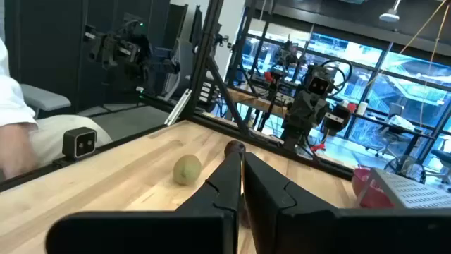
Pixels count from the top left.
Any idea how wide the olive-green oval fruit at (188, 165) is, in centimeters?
5.3 cm
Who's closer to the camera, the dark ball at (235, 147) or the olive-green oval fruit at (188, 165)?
The olive-green oval fruit
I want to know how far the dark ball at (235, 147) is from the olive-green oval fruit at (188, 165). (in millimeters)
199 mm
